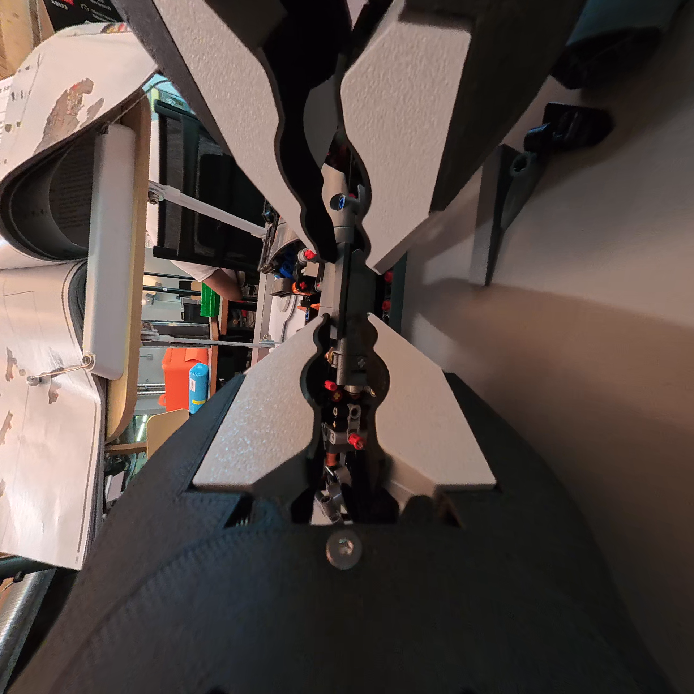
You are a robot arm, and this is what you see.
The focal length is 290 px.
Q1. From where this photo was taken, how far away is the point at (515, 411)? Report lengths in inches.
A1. 4.1 inches

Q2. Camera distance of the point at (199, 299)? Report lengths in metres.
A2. 3.600 metres

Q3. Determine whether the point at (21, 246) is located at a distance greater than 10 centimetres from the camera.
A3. yes

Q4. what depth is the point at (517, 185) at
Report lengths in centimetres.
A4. 10.0 centimetres

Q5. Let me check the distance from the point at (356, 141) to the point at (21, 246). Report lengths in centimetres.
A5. 25.9 centimetres

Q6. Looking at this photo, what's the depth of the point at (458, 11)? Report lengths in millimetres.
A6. 45 millimetres

